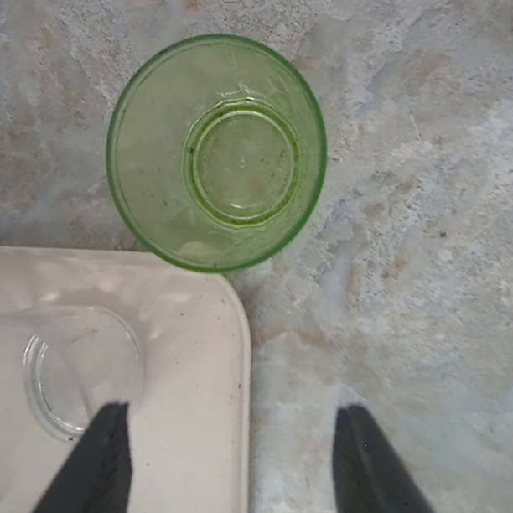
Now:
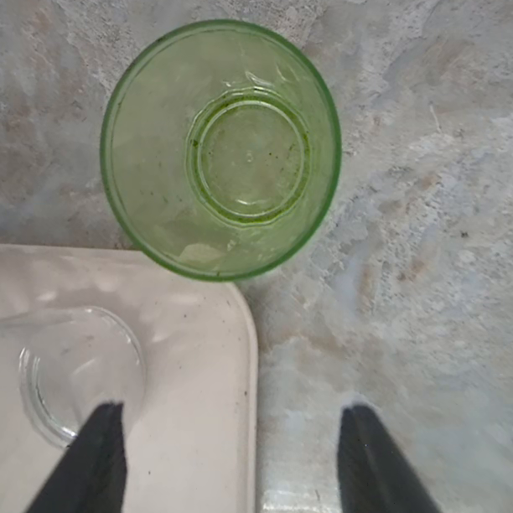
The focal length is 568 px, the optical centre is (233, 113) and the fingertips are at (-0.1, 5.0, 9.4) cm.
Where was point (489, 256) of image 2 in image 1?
[466, 255]
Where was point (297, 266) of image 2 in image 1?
[288, 266]
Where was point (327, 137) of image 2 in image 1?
[315, 144]
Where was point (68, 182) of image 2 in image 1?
[70, 188]
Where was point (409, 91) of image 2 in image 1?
[391, 102]
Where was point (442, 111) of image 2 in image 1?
[421, 119]
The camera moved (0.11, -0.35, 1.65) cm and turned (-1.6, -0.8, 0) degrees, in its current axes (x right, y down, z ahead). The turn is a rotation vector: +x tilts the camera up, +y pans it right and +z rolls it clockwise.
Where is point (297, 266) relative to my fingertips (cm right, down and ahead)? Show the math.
Match in image 1: (288, 266)
Lens distortion: small
Corrected for the turn = (288, 266) rotated by (1.6, 0.8, 0) degrees = (296, 249)
Disparity in y = 249 - 266 = -17 px
Pixels from centre = 249 - 113 = 136 px
Depth = (focal length * move down - pixels from centre * move ahead) / disparity = (568 * (-0.35) - 136 * 1.65) / (-17) = (-198.8 - 224.4) / (-17) = -423.2 / (-17) = 24.9 cm
Right of the camera: about 2.8 cm
Down from the camera: about 6.3 cm
From the fingertips = (right, down, depth) - fingertips = (2.8, 6.3, 24.9) - (-0.1, 5.0, 9.4) = (2.9, 1.3, 15.5) cm
If I closed now, would that point be between the fingertips? no
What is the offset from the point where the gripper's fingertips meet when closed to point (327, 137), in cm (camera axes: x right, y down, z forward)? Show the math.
Match in image 1: (315, 144)
Lens distortion: small
Corrected for the turn = (315, 144) rotated by (1.6, 0.8, 0) degrees = (323, 128)
Disparity in y = 128 - 137 = -9 px, too small to triangulate
Estimated depth: about 16.9 cm
Right of the camera = (x - centre x) * depth / focal length = (327 - 233) * 16.9 / 568 = 2.8 cm
Down from the camera = (y - centre y) * depth / focal length = (137 - 113) * 16.9 / 568 = 0.7 cm
From the fingertips = (right, down, depth) - fingertips = (2.8, 0.7, 16.9) - (-0.1, 5.0, 9.4) = (2.9, -4.3, 7.5) cm
If I closed now, would that point be between the fingertips? no
